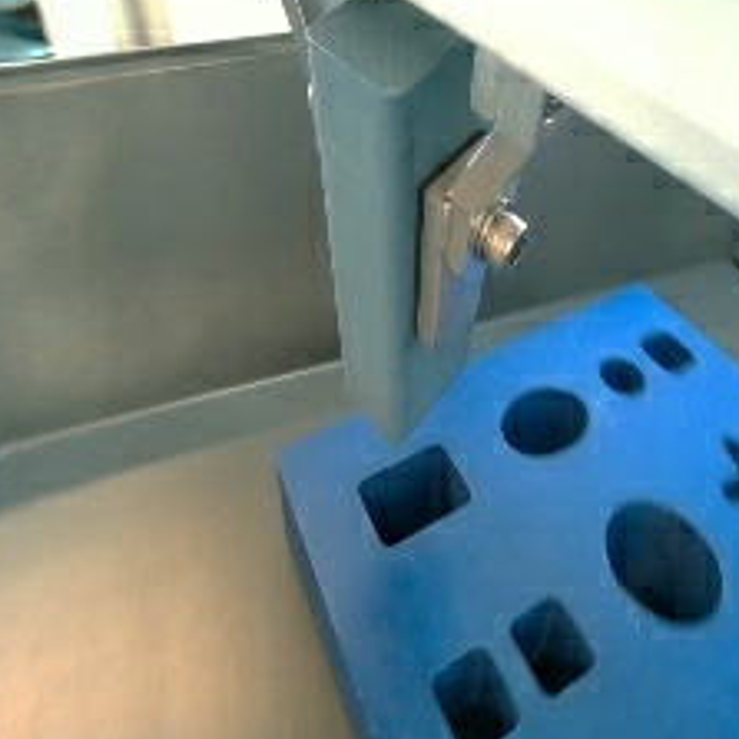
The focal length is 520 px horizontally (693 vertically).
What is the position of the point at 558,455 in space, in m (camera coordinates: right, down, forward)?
(0.085, 0.029, 0.230)

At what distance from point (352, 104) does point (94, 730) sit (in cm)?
22.0

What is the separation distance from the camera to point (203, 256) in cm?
30.4

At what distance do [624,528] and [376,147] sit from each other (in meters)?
0.182

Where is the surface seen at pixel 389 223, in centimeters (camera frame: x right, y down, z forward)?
(0.4, -2.4, 11.2)

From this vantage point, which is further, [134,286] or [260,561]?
[134,286]

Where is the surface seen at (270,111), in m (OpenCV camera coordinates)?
(-0.056, -0.109, 0.291)

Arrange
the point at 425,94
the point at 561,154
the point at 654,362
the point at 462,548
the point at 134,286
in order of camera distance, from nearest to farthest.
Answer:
the point at 425,94, the point at 462,548, the point at 654,362, the point at 134,286, the point at 561,154

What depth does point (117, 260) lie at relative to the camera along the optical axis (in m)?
0.292

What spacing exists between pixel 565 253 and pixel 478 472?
0.196 m

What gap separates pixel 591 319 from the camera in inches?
11.28

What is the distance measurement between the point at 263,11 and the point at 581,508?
0.986 ft

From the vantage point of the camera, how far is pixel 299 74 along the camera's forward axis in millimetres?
290

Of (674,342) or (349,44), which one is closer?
(349,44)

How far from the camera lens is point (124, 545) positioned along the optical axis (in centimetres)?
26.6

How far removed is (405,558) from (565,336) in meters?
0.138

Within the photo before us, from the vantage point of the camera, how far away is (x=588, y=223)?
0.366 meters

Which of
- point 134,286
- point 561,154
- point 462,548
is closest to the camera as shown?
point 462,548

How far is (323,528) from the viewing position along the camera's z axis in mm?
210

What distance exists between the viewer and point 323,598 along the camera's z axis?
0.195 metres

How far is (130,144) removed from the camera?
277 millimetres

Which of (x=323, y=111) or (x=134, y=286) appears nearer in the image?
(x=323, y=111)

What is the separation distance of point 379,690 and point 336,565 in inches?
1.60
